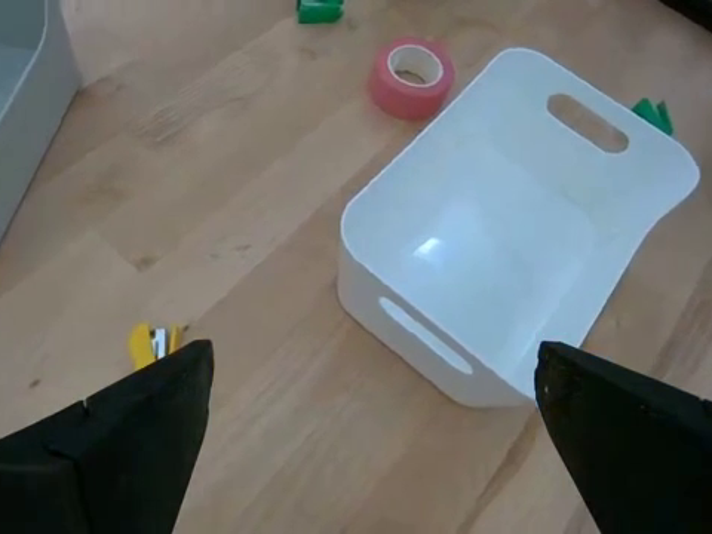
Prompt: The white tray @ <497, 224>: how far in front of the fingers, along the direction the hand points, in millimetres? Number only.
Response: 234

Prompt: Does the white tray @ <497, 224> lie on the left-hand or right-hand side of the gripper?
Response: right

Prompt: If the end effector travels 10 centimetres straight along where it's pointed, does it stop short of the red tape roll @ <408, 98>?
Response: Yes.

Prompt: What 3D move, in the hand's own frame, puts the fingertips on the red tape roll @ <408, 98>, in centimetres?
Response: 5.0 right, 5.5 up, 28.0 forward

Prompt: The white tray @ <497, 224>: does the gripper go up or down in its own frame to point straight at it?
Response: down

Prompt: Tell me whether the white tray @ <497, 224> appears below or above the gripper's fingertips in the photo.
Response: Above.

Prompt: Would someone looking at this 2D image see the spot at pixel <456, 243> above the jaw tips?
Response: Yes.

